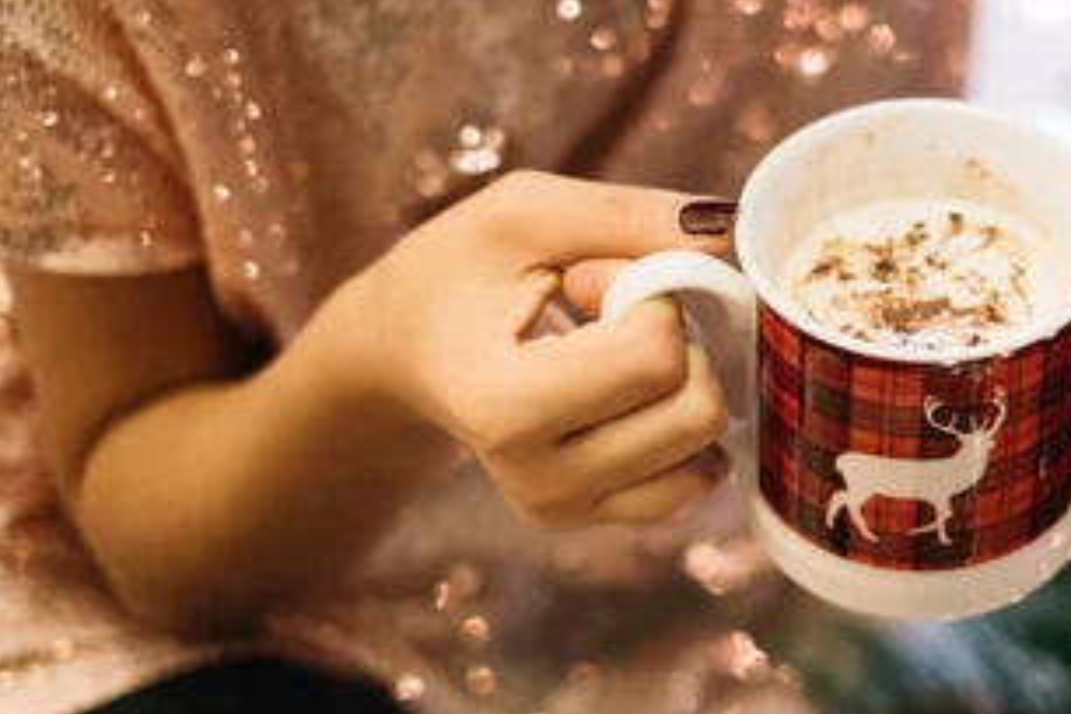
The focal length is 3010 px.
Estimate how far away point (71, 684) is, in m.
0.810
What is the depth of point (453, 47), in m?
0.804
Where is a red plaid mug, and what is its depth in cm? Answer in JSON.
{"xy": [904, 414], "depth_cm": 62.8}
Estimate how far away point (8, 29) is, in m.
0.720
